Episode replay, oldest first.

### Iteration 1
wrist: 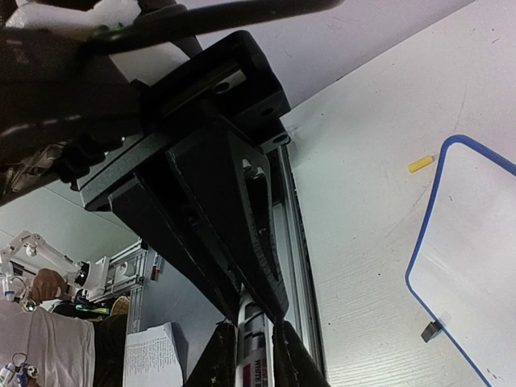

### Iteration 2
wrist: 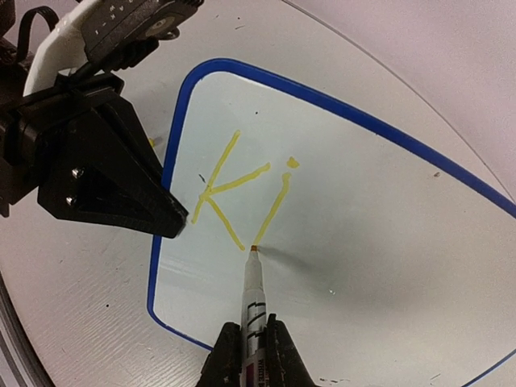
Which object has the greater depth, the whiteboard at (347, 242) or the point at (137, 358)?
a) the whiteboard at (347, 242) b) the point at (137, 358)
b)
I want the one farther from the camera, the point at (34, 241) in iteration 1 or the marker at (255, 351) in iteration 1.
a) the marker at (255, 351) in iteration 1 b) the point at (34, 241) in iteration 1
b)
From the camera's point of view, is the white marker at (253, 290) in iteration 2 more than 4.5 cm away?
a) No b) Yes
b)
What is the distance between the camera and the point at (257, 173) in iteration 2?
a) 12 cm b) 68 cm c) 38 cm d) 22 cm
a)
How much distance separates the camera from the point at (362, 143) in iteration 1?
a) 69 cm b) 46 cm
b)
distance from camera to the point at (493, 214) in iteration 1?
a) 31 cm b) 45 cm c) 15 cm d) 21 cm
c)
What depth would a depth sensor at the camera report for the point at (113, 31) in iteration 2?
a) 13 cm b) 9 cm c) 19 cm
b)
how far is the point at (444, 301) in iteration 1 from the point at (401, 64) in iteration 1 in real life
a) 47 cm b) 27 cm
a)
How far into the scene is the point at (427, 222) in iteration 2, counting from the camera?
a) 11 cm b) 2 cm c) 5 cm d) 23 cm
a)
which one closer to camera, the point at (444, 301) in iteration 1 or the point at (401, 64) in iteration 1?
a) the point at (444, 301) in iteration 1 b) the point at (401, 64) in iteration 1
a)
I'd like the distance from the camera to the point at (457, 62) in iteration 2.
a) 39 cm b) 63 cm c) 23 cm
a)
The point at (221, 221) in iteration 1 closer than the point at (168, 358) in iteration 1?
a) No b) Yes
b)
